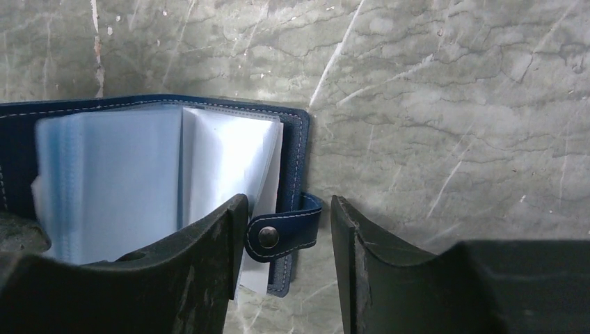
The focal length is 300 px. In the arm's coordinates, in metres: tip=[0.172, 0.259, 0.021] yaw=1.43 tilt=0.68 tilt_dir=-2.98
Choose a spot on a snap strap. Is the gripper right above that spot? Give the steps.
Snap strap: at (282, 233)
Spot straight below the gripper: (288, 203)
Error right in the image ~ 0.000 m
Error up in the image ~ -0.009 m
Image right, in the arm's axes = (cos(yaw), sin(yaw)) = (cos(1.43), sin(1.43)) = (0.140, 0.990)
Image up, in the arm's axes = (-sin(yaw), cos(yaw)) = (-0.990, 0.140)
Move = error right * image right + error up * image up = 0.000 * (0.140, 0.990) + (-0.009) * (-0.990, 0.140) = (0.009, -0.001) m
New position = tip + move = (0.172, 0.259) + (0.009, -0.001) = (0.181, 0.258) m
Length of the move = sqrt(0.009**2 + (-0.001)**2) = 0.009 m
Lined up (within 0.02 m)? 0.009 < 0.02, so yes
